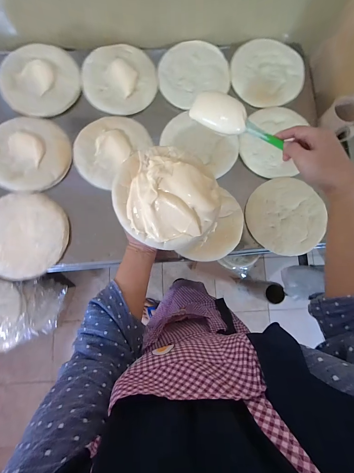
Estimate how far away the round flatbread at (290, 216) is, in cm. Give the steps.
Endpoints: (244, 216), (327, 216)
Real span ~ 21.3 cm
Span in pixels = 327 - 244 = 83 px
Focal length ~ 230 px
Depth = focal length * real span / span in pixels = 230 * 21.3 / 83 = 59.0 cm
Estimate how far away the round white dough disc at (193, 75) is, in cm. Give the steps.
Endpoints: (157, 75), (229, 75)
Real span ~ 20.4 cm
Span in pixels = 229 - 157 = 72 px
Depth = focal length * real span / span in pixels = 230 * 20.4 / 72 = 65.2 cm
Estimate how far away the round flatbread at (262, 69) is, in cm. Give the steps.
Endpoints: (230, 73), (305, 73)
Real span ~ 21.5 cm
Span in pixels = 305 - 230 = 75 px
Depth = focal length * real span / span in pixels = 230 * 21.5 / 75 = 65.9 cm
